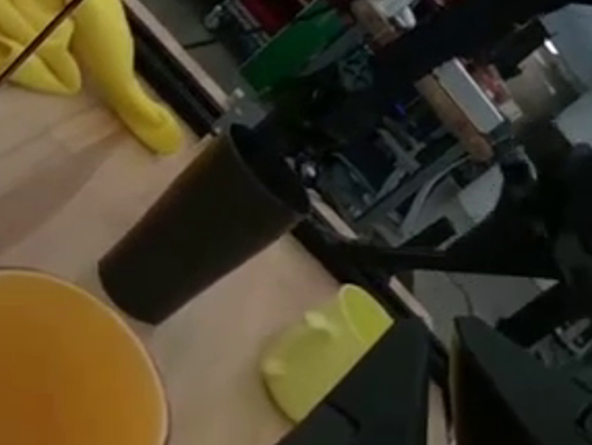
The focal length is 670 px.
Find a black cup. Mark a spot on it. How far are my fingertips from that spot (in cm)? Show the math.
Where the fingertips would meet: at (445, 351), depth ≈ 11.0 cm
Black cup: at (234, 203), depth ≈ 40.0 cm
Forward = object depth - fingertip depth = 40.0 - 11.0 = 29.0 cm
Right of the fingertips ≈ -9.8 cm
Down from the fingertips ≈ -3.7 cm
Total distance = sqrt(forward^2 + right^2 + down^2) = sqrt(29.0^2 + (-9.8)^2 + (-3.7)^2) = 30.8 cm
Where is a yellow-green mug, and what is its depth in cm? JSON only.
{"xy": [13, 392], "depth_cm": 23.8}
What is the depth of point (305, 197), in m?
0.438
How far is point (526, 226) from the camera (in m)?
0.522
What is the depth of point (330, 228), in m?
0.813
